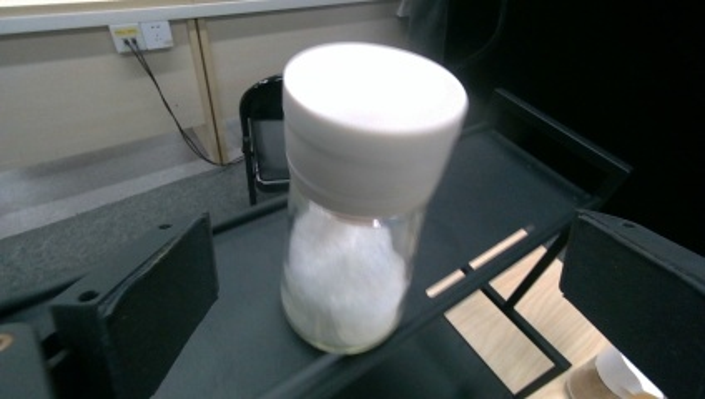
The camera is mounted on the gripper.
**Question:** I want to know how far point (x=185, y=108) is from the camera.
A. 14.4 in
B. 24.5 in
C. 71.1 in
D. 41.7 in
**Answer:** C.

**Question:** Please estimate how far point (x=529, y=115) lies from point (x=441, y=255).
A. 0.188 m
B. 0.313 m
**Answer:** A.

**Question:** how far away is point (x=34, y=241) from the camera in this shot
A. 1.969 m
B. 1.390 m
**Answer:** B.

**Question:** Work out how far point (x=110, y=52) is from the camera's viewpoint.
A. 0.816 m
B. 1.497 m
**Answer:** B.

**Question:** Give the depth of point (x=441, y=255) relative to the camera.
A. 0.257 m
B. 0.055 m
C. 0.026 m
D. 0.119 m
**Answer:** A.

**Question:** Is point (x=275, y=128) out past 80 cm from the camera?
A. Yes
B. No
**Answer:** A.

